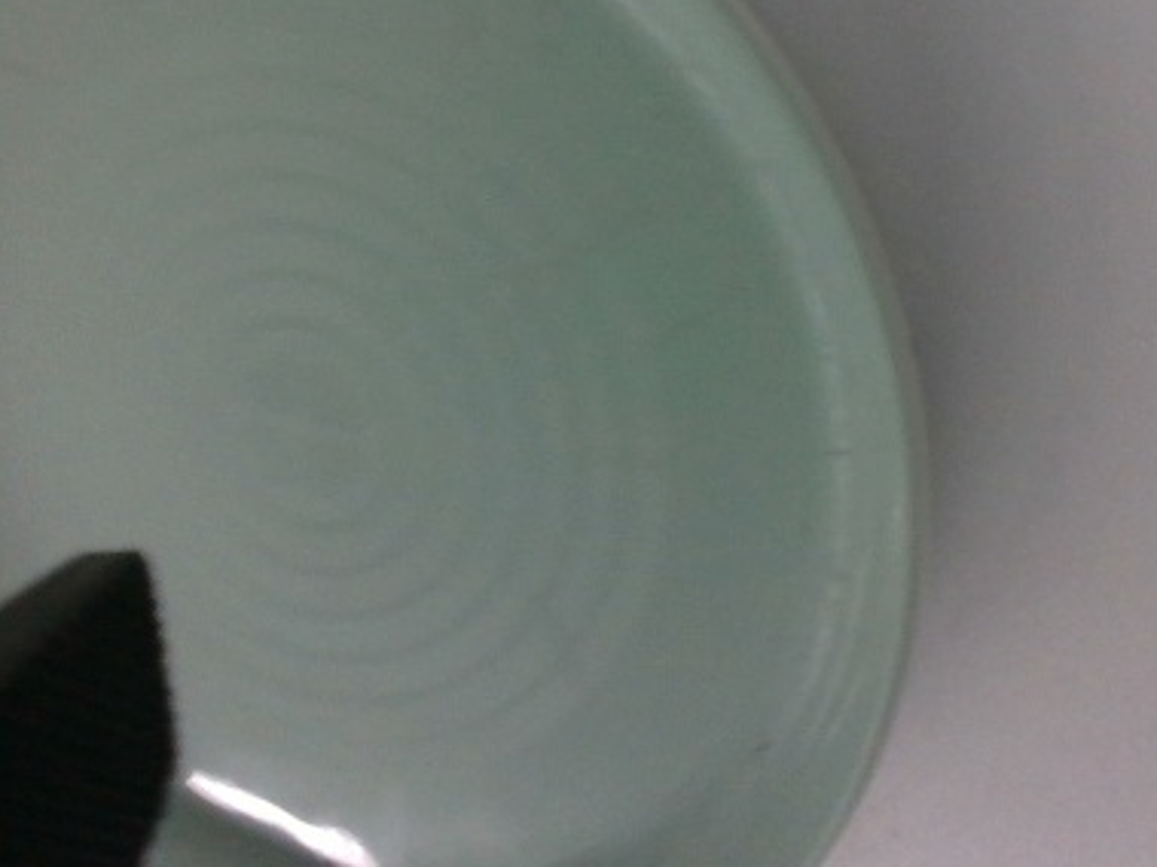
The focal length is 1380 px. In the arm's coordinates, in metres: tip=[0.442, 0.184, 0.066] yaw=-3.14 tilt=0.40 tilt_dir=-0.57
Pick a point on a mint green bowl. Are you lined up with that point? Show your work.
Mint green bowl: at (303, 251)
Going straight down, the gripper lands at: (857, 486)
Offset right in the picture ≈ -0.086 m
Offset up in the picture ≈ 0.030 m
Picture right, in the arm's axes = (cos(yaw), sin(yaw)) = (cos(-3.14), sin(-3.14)) = (-1.000, -0.002)
Picture up, in the arm's axes = (-sin(yaw), cos(yaw)) = (0.002, -1.000)
Move = offset right × picture right + offset up × picture up = -0.086 × (-1.000, -0.002) + 0.030 × (0.002, -1.000) = (0.086, -0.030) m
Goal = tip + move = (0.442, 0.184) + (0.086, -0.030) = (0.528, 0.154) m
Distance to move = √(0.086² + (-0.030)²) = 0.091 m
Lined up (within 0.02 m)? 0.091 ≥ 0.02, so no
